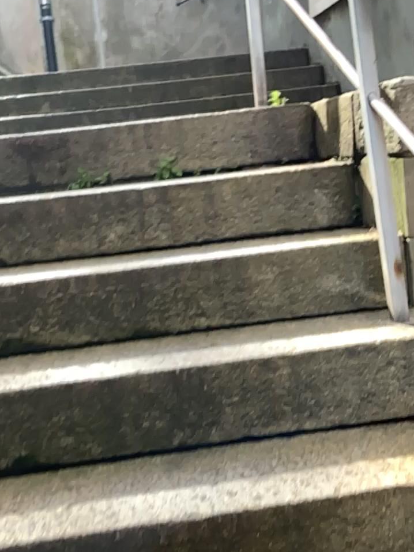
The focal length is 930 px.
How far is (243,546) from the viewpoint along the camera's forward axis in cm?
151

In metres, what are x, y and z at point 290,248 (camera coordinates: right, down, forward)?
(0.19, -0.06, 2.14)

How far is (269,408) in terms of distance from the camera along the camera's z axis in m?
1.81

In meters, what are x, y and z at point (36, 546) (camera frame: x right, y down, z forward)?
(-0.27, 0.43, 1.46)

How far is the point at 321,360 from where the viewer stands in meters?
1.85

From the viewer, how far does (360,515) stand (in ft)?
5.00

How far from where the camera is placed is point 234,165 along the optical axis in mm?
2605

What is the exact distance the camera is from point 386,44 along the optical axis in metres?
4.61

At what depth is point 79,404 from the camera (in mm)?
1749

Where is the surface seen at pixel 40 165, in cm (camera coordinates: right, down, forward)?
(-48, -32, 263)

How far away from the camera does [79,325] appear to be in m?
2.04

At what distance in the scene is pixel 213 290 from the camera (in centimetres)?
210
